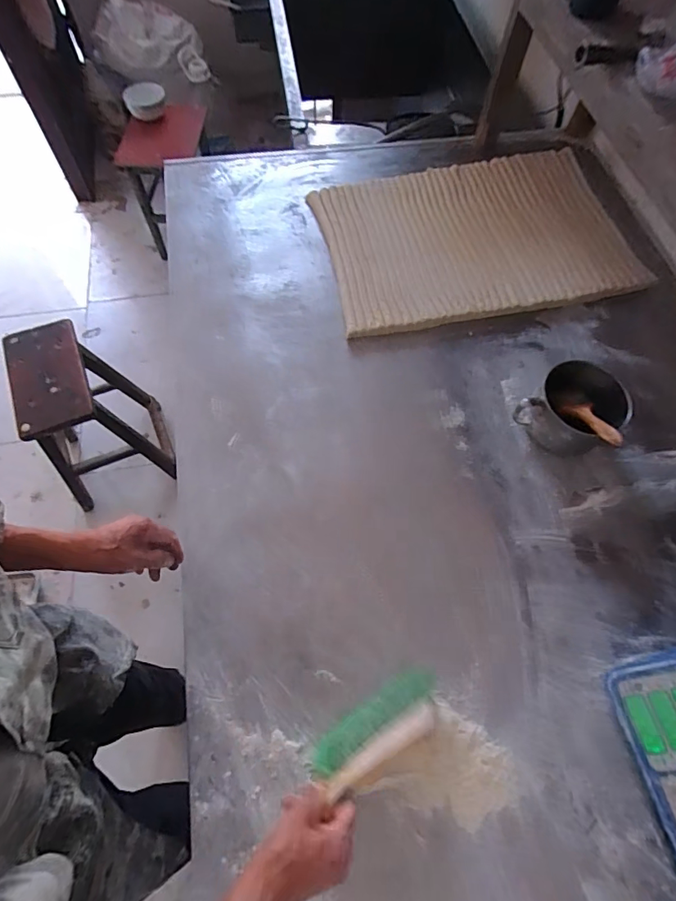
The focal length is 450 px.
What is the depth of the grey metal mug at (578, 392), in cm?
74.4
